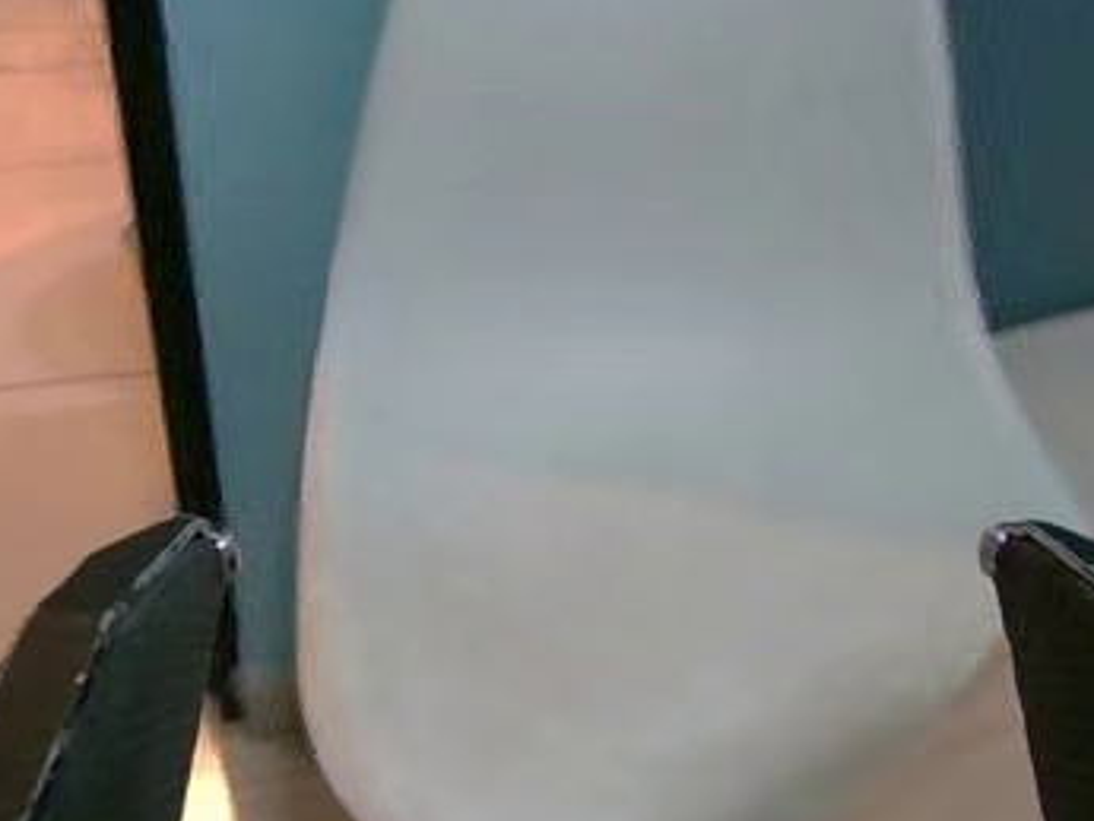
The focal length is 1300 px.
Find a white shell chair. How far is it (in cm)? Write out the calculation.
Position in the image: (648, 432)
Opposite edges: (324, 322), (986, 340)
Apparent size = √((986 − 324)² + (340 − 322)²) = 662 px
Actual size ≈ 38.4 cm
Distance = focal length × actual size / apparent size = 1300 × 38.4 / 662 = 75.4 cm
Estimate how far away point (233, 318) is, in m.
0.844
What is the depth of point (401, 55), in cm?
69.1
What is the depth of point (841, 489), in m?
0.725
